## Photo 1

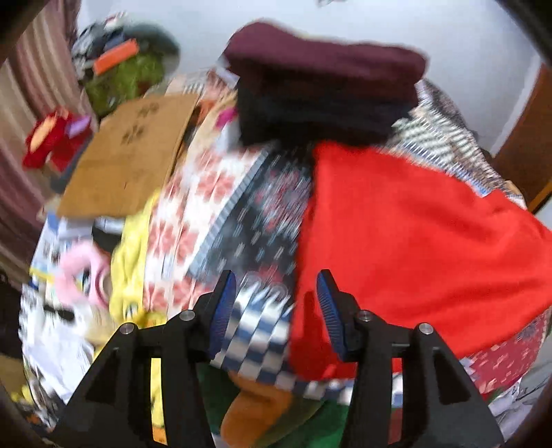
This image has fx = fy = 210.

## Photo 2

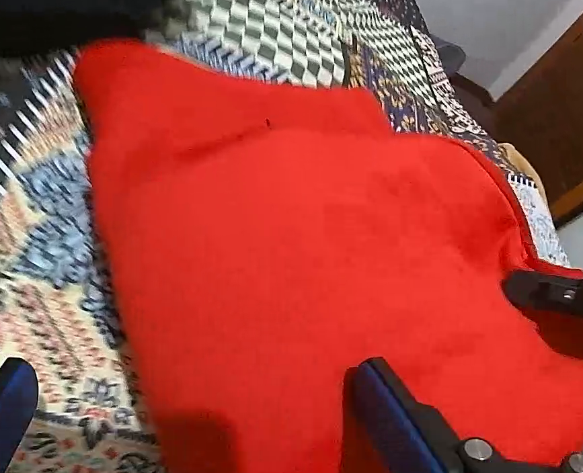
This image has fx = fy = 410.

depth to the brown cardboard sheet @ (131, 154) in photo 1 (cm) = 39.9
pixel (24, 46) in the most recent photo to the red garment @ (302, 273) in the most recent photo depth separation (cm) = 5.0
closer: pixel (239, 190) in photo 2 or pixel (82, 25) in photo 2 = pixel (239, 190) in photo 2
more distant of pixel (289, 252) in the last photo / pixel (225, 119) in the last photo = pixel (225, 119) in the last photo
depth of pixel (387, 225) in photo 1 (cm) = 17.5
